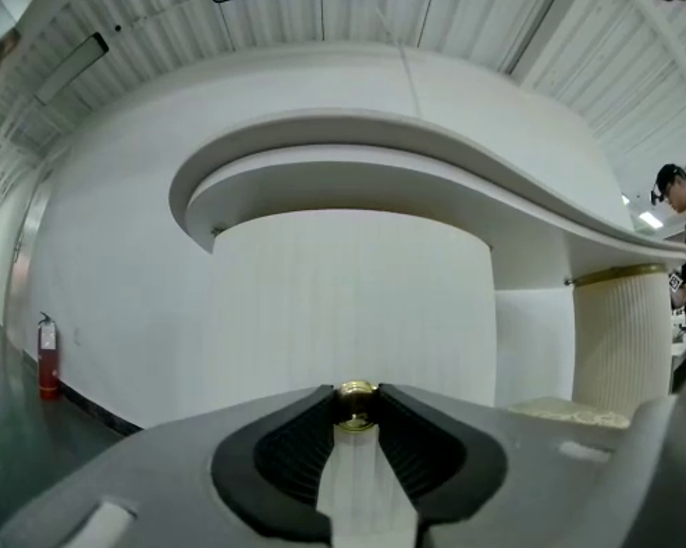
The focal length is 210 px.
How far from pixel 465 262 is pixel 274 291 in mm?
137

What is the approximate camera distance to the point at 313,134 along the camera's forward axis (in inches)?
4.87

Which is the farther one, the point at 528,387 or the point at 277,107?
the point at 277,107

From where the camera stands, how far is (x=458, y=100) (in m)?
0.930

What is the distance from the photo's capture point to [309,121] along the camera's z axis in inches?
4.56

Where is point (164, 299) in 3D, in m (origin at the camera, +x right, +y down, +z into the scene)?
(-0.692, 0.092, 0.690)

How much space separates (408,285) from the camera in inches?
5.16

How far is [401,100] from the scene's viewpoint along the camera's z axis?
2.990 ft

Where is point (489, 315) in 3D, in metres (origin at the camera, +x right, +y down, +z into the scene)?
(0.116, 0.032, 0.143)

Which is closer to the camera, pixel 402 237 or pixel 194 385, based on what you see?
pixel 402 237

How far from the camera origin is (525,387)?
0.590m

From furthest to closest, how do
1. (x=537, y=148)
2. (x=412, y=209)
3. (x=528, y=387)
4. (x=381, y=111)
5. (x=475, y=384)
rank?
(x=537, y=148) → (x=528, y=387) → (x=412, y=209) → (x=475, y=384) → (x=381, y=111)

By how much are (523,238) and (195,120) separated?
1.521 metres

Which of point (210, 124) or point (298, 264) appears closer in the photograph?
point (298, 264)

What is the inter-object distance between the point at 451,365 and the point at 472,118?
135.5 cm

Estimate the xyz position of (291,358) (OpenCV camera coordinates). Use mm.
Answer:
(-33, 52, 125)

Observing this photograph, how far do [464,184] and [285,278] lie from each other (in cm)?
14.7

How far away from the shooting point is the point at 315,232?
0.136 m

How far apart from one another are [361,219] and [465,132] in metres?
1.165

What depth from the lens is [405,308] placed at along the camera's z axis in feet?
0.423

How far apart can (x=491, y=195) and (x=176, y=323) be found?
37.14 inches

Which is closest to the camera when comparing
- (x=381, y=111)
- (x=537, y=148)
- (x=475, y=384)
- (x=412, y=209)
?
(x=381, y=111)

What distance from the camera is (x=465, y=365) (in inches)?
5.16
